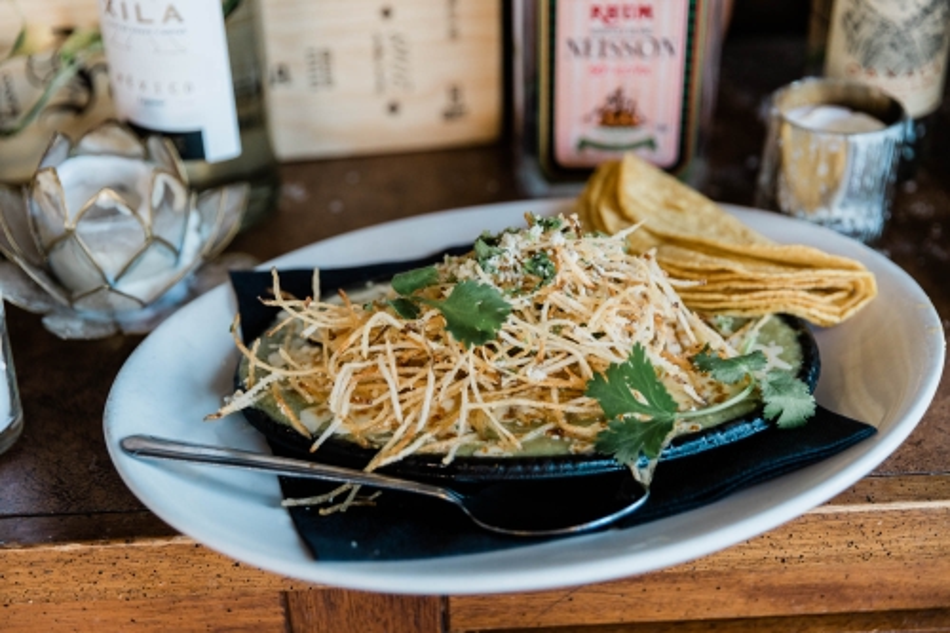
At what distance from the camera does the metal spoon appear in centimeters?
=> approximately 57.6 cm
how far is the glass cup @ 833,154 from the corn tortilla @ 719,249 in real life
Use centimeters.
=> approximately 10.3 cm
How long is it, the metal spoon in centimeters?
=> approximately 18.3 cm
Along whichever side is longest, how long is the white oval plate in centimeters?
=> approximately 30.8 cm
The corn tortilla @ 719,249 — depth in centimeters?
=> approximately 71.3 cm
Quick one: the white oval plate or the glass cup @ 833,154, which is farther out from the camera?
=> the glass cup
